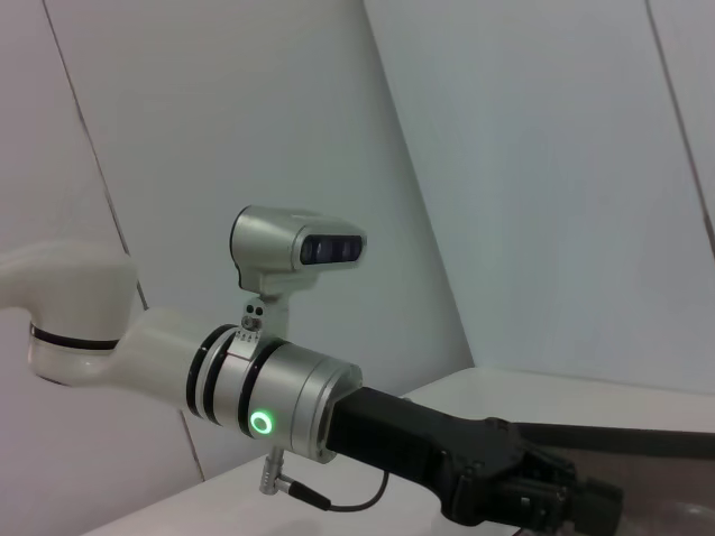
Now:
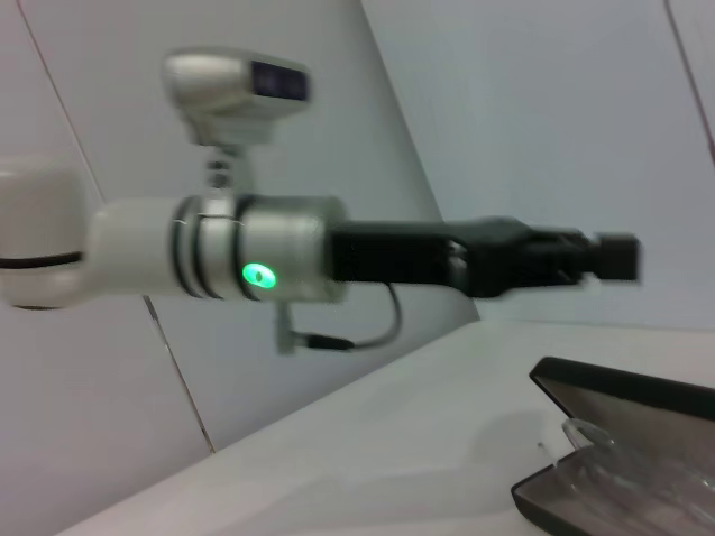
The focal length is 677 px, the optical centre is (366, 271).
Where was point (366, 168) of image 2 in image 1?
[366, 211]
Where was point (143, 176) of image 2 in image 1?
[150, 205]
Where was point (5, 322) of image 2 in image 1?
[2, 337]
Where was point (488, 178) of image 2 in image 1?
[482, 230]
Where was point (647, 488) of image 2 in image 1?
out of view
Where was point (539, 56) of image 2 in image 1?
[536, 119]
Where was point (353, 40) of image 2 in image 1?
[361, 90]
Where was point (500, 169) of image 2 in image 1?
[494, 222]
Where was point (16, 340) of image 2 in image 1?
[12, 355]
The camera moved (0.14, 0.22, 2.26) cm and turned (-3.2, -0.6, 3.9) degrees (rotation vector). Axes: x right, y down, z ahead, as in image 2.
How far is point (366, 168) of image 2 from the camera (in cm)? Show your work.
Match in image 1: (366, 211)
Lens distortion: small
Without the rotation = (366, 211) rotated by (3.2, 0.6, -3.9) degrees = (368, 173)
Disparity in y = 173 - 168 = 5 px, too small to triangulate
Depth by eye ≈ 84.5 cm
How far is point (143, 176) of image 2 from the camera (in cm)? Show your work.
Match in image 1: (150, 205)
Lens distortion: small
Without the rotation = (150, 205) rotated by (3.2, 0.6, -3.9) degrees = (151, 182)
Disparity in x = 151 - 143 = 8 px, too small to triangulate
Depth by eye ≈ 74.7 cm
